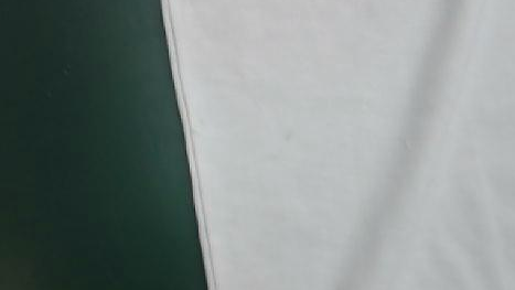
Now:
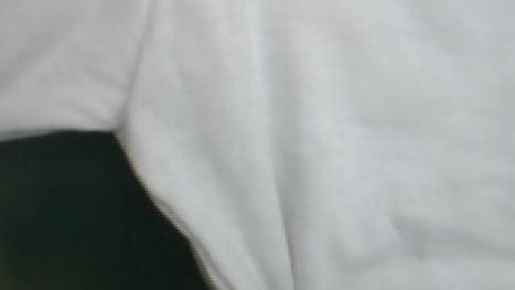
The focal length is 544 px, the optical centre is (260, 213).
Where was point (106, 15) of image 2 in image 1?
out of view
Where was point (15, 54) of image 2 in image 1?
out of view
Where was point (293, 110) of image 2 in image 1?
out of view
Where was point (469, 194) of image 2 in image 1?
out of view
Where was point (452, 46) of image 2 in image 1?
out of view
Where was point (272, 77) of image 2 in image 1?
out of view
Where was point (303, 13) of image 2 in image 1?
out of view
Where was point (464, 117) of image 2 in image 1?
out of view
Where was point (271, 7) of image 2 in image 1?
out of view
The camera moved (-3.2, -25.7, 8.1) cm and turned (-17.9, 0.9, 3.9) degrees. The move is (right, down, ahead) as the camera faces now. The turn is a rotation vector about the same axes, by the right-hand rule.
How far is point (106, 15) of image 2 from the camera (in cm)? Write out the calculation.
Same point in image 1: out of view, so can't triangulate
Depth by eye ≈ 10.8 cm
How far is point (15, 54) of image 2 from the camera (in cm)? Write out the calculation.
Same point in image 1: out of view, so can't triangulate
Depth by eye ≈ 10.9 cm
